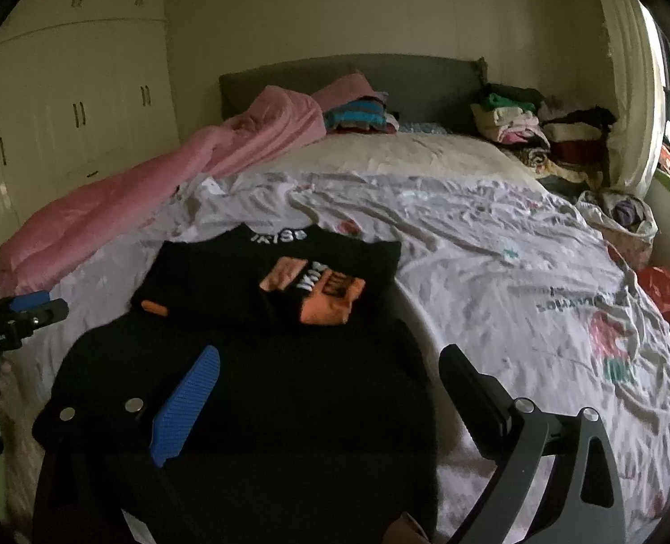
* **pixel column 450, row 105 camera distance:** 1.576m
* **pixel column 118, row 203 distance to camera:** 0.566m
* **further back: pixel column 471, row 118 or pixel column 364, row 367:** pixel column 471, row 118
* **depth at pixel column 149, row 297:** 0.312m
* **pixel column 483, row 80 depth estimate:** 1.426m
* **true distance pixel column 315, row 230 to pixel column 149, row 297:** 0.277m
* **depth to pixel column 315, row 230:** 0.445m
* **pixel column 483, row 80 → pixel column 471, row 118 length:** 0.345m
